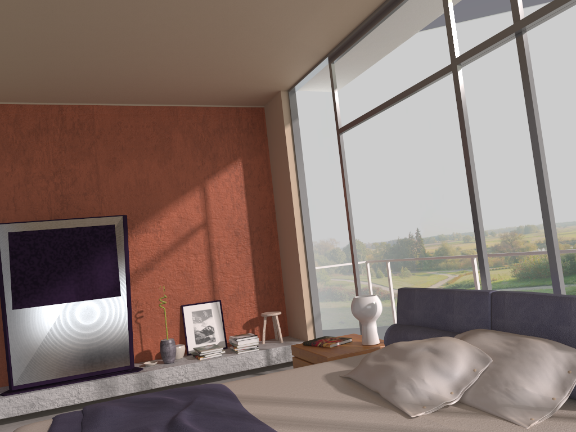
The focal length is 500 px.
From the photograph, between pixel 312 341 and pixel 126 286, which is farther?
pixel 126 286

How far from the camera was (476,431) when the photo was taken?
1.77 m

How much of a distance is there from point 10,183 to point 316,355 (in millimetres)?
3742

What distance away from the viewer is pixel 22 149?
5.23 metres

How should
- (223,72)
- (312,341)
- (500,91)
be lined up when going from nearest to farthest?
1. (312,341)
2. (223,72)
3. (500,91)

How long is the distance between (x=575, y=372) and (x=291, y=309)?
4.23 metres

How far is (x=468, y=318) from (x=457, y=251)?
63.9ft

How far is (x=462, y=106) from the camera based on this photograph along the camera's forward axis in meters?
3.26

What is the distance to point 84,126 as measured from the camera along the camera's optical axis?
5.49 meters

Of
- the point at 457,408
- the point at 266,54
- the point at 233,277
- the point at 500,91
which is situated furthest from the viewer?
the point at 500,91

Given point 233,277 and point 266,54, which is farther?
point 233,277

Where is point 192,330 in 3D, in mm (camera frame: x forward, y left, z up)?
(5613, 1079, -1288)

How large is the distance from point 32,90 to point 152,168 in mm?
1424

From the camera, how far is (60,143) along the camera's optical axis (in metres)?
5.37

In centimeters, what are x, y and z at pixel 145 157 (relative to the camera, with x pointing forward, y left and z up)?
(570, 162, 66)

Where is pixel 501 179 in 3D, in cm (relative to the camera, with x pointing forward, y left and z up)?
(2075, -888, 151)

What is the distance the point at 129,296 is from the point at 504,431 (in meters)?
4.09

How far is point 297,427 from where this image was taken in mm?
2005

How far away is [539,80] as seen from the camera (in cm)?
2047

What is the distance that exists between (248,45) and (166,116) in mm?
1776

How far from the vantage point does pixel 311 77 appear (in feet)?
17.7

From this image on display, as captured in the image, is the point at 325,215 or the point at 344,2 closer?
the point at 344,2

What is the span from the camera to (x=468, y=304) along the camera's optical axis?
8.95 ft
